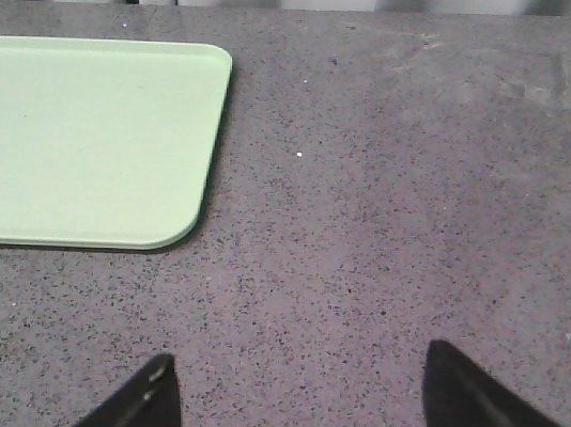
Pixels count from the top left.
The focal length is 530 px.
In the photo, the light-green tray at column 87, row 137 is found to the left of the gripper.
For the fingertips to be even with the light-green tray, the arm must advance 13.7 inches.
